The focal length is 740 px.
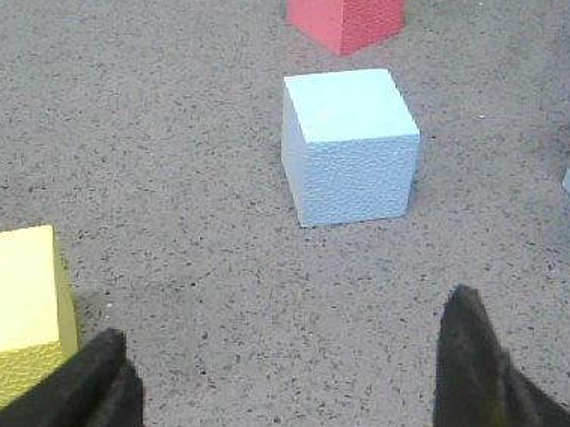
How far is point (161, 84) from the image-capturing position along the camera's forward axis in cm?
49.6

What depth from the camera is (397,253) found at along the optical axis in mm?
388

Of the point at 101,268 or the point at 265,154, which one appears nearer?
the point at 101,268

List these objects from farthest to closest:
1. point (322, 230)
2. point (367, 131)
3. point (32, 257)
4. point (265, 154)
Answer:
point (265, 154)
point (322, 230)
point (367, 131)
point (32, 257)

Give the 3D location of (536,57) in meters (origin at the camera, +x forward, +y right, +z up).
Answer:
(0.535, 0.183, 0.113)

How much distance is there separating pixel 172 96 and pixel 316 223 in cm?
14.9

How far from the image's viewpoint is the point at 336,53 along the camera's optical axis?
52.9cm

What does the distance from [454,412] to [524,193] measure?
13.31 inches

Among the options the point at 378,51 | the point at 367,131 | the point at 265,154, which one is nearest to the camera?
the point at 367,131

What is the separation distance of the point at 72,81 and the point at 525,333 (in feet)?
1.075

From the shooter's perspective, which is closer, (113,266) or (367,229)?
(113,266)

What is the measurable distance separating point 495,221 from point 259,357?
0.158 meters

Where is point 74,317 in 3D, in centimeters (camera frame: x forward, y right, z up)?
(35.1, -9.9, -4.9)

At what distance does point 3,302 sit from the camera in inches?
11.07

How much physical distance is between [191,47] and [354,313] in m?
0.261

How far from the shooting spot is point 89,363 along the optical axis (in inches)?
3.98

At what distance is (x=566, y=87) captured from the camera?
1.662 feet

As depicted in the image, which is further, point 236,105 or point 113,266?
point 236,105

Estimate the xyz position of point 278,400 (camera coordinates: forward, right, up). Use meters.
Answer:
(0.322, -0.003, -0.082)

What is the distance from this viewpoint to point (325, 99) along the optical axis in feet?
1.269

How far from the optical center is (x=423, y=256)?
0.388 meters

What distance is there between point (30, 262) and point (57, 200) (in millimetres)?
120

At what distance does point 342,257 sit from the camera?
0.386m
